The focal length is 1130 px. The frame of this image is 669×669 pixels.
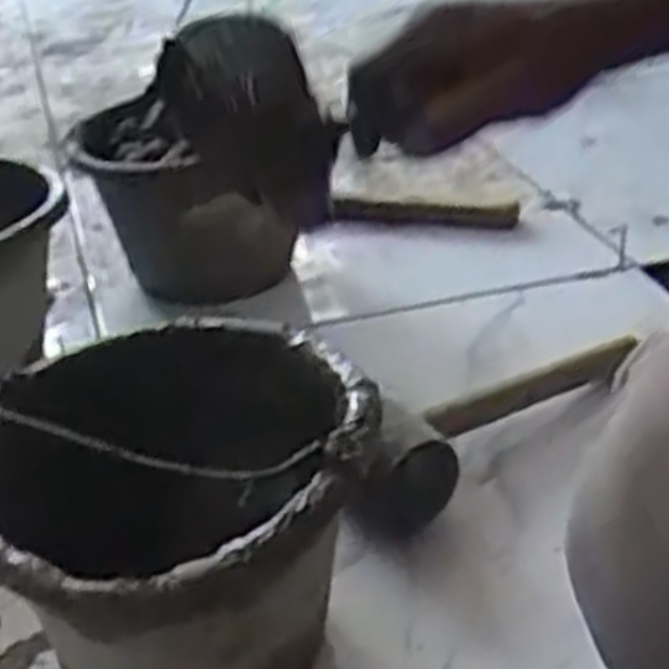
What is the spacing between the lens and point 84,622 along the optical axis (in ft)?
1.74

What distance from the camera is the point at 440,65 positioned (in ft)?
1.67

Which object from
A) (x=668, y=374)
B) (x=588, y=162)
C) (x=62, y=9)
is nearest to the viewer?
(x=668, y=374)

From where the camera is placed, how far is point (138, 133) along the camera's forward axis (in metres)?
1.04

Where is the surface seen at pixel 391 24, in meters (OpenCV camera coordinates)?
(0.103, -0.558, 2.022)

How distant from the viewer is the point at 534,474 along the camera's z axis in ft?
2.73

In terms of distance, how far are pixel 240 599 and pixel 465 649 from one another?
180 millimetres

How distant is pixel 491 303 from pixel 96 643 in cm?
58.6

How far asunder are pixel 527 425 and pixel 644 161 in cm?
54.5

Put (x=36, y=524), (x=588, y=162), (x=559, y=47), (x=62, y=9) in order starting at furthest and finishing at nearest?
(x=62, y=9)
(x=588, y=162)
(x=36, y=524)
(x=559, y=47)

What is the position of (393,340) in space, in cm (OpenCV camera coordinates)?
(5.2, 0.5, 100.6)

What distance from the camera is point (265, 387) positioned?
2.305 ft

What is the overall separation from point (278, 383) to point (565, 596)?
22.1cm

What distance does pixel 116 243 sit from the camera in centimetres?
118.8

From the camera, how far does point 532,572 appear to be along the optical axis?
735 millimetres

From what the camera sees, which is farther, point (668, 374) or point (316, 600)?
point (316, 600)

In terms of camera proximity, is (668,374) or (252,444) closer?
(668,374)

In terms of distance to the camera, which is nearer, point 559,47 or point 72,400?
point 559,47

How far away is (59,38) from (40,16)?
17.5 centimetres

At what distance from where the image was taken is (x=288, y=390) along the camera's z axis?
0.70 meters

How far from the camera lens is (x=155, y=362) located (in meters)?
0.69

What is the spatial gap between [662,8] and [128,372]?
1.194 feet

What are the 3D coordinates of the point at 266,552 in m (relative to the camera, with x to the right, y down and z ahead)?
(-0.032, 0.103, 0.540)
